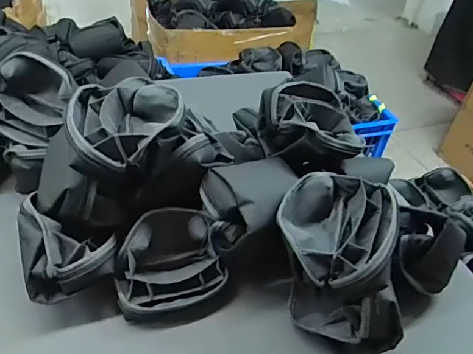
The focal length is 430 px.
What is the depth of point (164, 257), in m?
0.58
